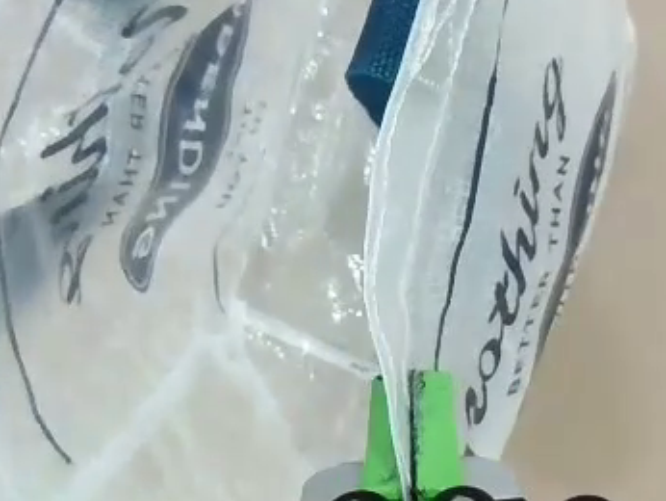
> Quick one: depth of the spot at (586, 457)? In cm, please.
39.4 cm.
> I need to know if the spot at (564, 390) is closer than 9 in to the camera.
No.
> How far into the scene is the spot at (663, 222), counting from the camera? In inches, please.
14.4 in.
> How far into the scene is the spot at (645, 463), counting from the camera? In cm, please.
38.5 cm.
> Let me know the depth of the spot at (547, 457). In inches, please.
15.7 in.
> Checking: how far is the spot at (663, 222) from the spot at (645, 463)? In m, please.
0.148 m.
